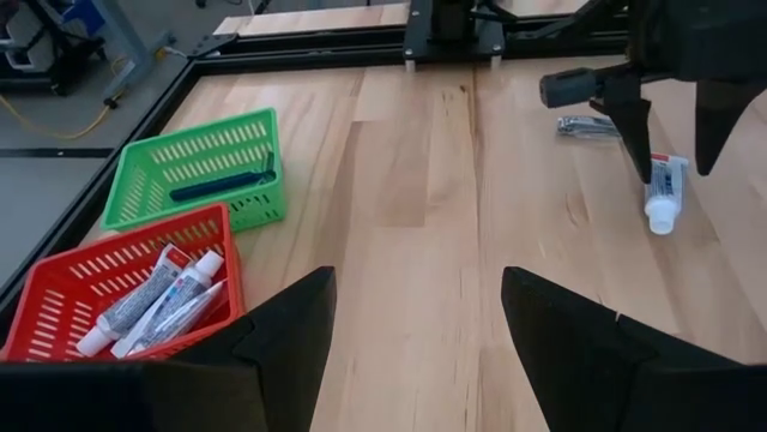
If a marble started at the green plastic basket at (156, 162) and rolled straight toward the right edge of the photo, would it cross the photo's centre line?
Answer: yes
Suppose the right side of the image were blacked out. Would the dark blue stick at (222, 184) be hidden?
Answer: no
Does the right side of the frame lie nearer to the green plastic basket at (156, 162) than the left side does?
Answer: no
